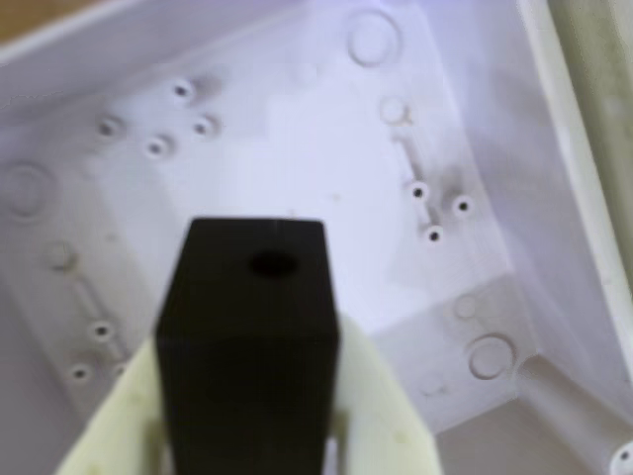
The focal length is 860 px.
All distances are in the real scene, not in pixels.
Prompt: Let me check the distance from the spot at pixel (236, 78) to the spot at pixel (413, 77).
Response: About 3.9 centimetres.

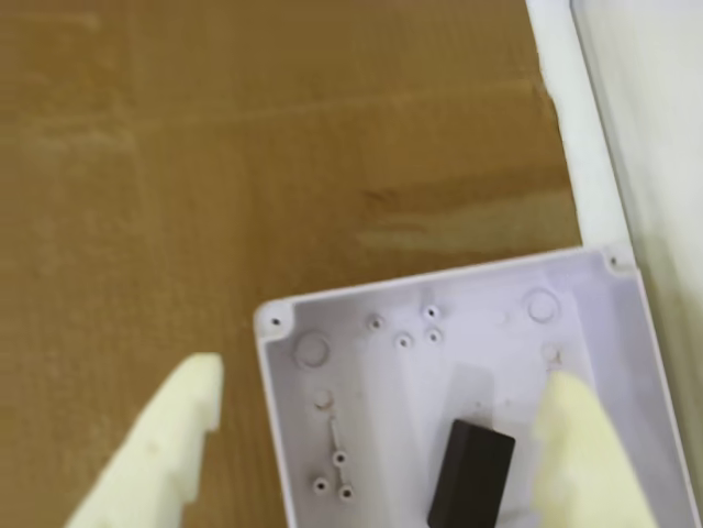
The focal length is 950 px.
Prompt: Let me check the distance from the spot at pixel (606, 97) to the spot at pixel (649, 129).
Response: About 1.9 centimetres.

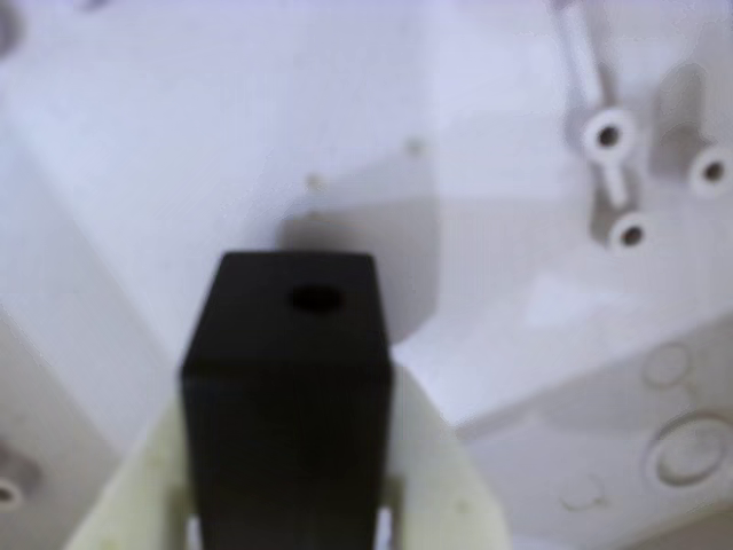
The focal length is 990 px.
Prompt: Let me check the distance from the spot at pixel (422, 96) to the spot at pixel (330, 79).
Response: About 0.8 centimetres.

